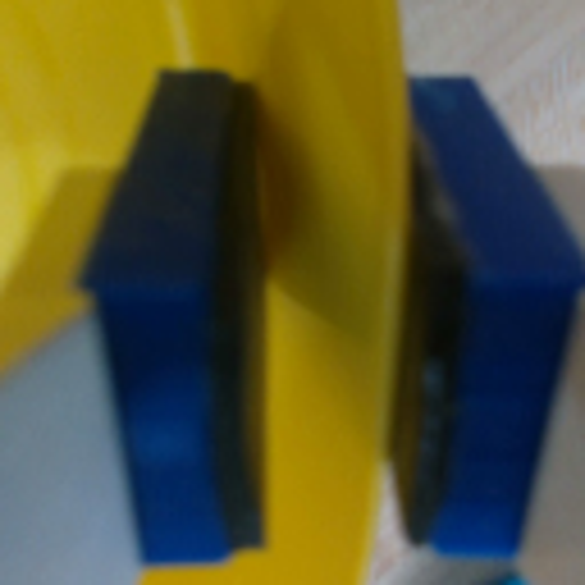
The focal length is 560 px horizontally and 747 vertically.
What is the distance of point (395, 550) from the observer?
13.9cm

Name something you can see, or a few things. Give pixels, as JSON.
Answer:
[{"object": "yellow wall", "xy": [331, 139]}]

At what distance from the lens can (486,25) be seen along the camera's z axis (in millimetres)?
98

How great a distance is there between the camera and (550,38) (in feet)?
0.336

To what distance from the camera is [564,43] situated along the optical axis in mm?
103

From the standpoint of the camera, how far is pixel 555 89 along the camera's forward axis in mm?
106
